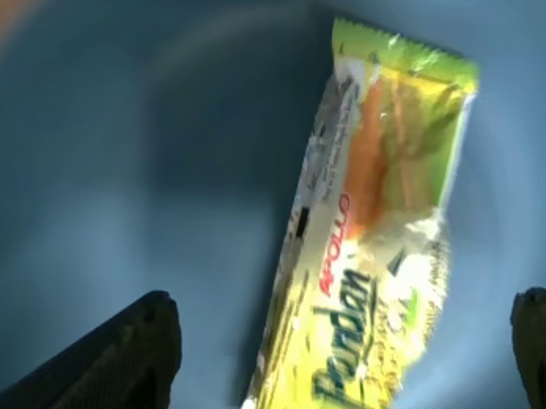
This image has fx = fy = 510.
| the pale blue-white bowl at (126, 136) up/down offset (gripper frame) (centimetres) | up: 0.2 |
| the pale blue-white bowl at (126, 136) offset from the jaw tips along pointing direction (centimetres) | 7.3 |
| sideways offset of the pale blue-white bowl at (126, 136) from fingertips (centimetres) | left: 6.7 |
